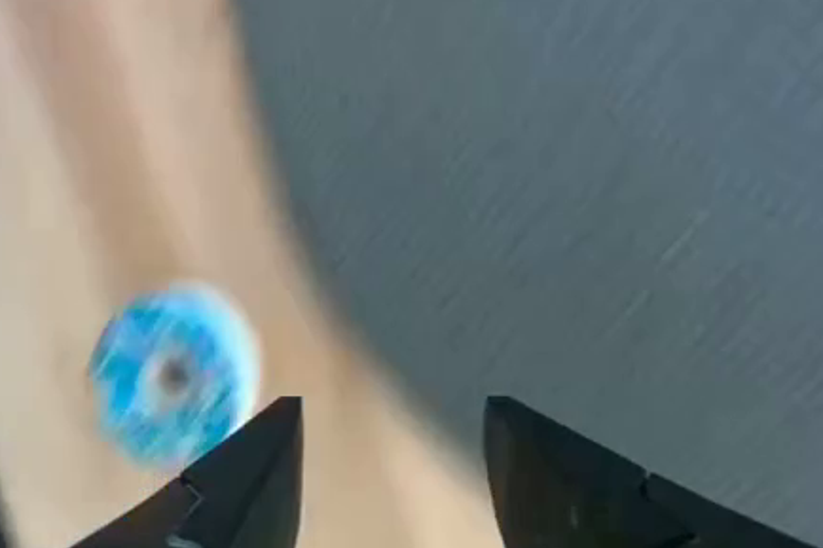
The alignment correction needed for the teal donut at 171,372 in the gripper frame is 63mm left and 21mm down.
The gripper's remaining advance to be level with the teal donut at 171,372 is 70mm.
